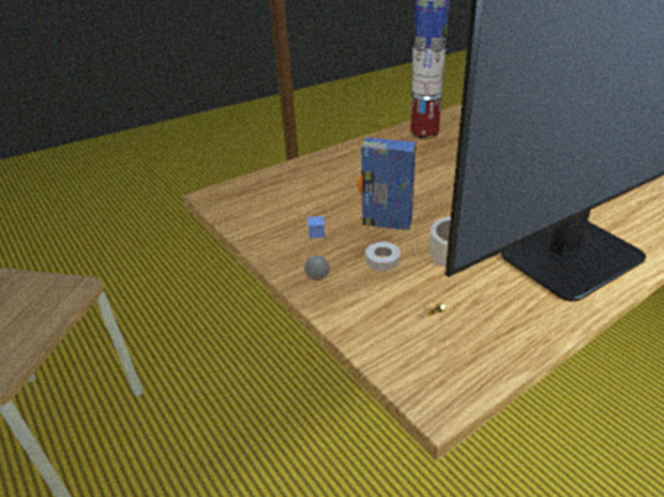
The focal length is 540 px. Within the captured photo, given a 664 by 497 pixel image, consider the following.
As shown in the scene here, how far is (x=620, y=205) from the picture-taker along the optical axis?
1067 millimetres

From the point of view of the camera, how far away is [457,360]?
0.76 m

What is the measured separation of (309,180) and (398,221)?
0.27 meters

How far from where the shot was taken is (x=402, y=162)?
94.8cm

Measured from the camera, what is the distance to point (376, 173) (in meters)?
0.97

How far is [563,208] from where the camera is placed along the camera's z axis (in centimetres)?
83.0

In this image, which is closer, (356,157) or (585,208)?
(585,208)

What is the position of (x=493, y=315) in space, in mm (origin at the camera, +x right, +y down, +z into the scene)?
(254, 104, 828)

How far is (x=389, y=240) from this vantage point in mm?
1005

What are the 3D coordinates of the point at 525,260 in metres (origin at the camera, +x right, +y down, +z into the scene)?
(0.339, 0.021, 0.918)

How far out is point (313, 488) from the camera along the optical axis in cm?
149.9

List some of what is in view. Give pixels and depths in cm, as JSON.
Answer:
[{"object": "monitor", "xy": [587, 104], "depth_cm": 72.8}, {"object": "can", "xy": [427, 72], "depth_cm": 125.3}, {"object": "box", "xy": [388, 183], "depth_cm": 98.0}]

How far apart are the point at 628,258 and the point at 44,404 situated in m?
1.75

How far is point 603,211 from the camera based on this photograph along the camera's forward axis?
1.05 metres

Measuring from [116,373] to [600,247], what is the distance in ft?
5.22

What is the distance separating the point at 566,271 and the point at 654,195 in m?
0.38
